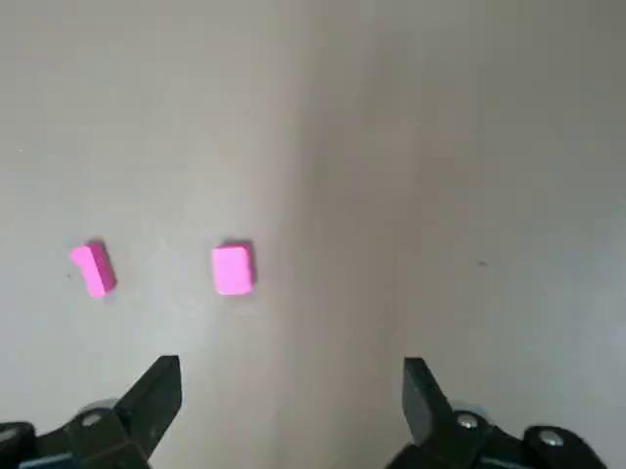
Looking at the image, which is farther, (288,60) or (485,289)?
(485,289)

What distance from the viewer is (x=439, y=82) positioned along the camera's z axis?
0.25m

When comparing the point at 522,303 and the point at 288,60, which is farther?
the point at 522,303

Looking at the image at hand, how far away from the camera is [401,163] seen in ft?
0.84

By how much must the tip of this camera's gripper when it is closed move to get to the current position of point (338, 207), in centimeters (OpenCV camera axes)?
(2.5, -7.3, 10.8)

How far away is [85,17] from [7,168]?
0.12 meters

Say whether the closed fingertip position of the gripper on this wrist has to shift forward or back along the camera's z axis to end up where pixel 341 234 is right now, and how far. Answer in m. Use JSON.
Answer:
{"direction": "forward", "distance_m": 0.111}

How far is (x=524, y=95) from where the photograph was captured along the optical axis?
0.25 metres

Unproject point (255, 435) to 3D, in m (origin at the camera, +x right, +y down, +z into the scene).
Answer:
(-0.046, 0.154, 0.298)

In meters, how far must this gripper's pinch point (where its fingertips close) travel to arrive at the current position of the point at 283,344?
0.13

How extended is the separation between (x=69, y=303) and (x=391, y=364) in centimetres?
24.6

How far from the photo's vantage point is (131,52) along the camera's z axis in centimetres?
24.9

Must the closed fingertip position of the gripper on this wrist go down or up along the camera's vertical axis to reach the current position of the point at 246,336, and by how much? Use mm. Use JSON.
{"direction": "down", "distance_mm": 22}

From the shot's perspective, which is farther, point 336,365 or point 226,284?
point 336,365

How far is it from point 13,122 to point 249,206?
0.17 meters

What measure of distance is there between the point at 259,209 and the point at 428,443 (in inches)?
8.01

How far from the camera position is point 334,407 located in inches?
11.50

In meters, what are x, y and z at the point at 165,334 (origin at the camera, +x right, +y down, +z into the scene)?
(-0.112, 0.071, 0.285)

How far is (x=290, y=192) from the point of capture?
0.863ft

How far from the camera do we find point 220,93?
0.829 feet

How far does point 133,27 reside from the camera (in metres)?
0.25

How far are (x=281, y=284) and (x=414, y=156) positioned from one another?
0.13m

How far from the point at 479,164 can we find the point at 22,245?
33.2 cm

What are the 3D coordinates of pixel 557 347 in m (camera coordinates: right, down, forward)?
(0.179, 0.080, 0.278)

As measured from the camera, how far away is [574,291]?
270mm
